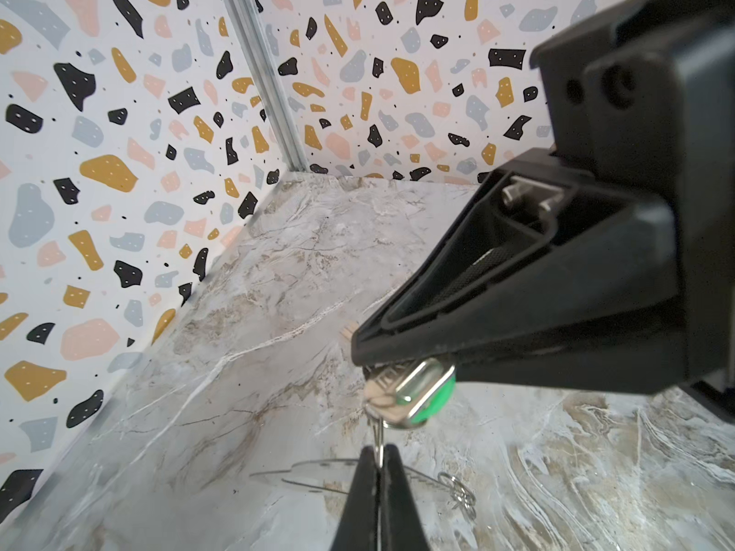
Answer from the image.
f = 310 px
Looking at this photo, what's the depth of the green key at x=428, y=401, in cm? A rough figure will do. Maybe 8 centimetres.
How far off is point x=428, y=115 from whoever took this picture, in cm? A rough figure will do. I'd estimate 58 centimetres.
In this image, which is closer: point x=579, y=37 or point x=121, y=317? Point x=579, y=37 is closer to the camera.
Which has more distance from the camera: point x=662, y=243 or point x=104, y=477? Point x=104, y=477 is further.
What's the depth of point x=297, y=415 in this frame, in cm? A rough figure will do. 36 centimetres or so.
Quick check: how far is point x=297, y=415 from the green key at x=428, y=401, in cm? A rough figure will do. 33 centimetres or so.
